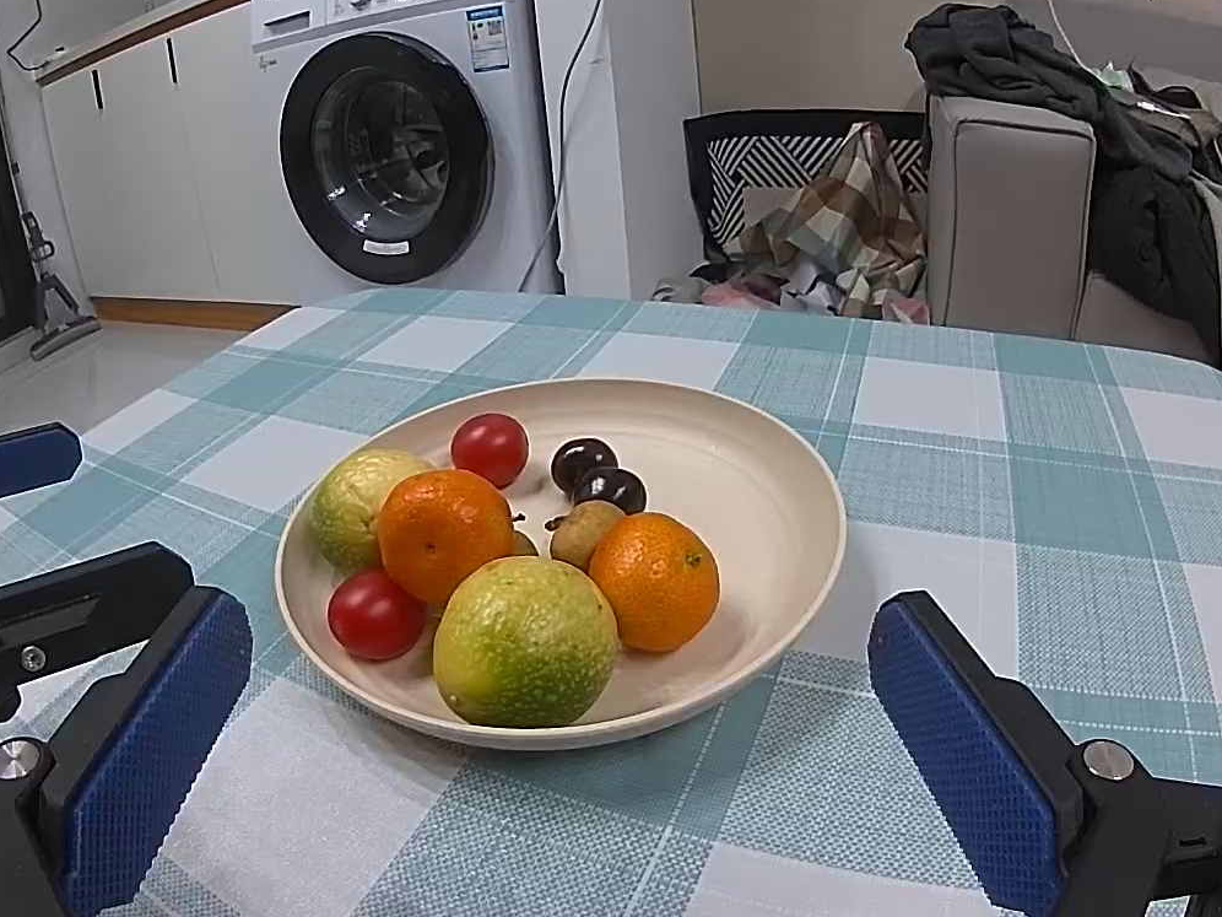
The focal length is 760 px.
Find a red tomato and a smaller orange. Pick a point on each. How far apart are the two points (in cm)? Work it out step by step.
Red tomato: at (378, 619), depth ≈ 21.7 cm
Smaller orange: at (650, 564), depth ≈ 20.7 cm
Offset in the image plane ≈ 8.3 cm
Depth offset = 21.7 - 20.7 = 1.0 cm
Distance = sqrt(offset in the image plane^2 + depth offset^2) = sqrt(8.3^2 + 1.0^2) = 8.4 cm
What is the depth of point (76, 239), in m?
2.049
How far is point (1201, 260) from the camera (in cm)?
64.6
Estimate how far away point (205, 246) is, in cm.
177.8
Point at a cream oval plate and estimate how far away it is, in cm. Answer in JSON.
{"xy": [719, 464], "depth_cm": 29.8}
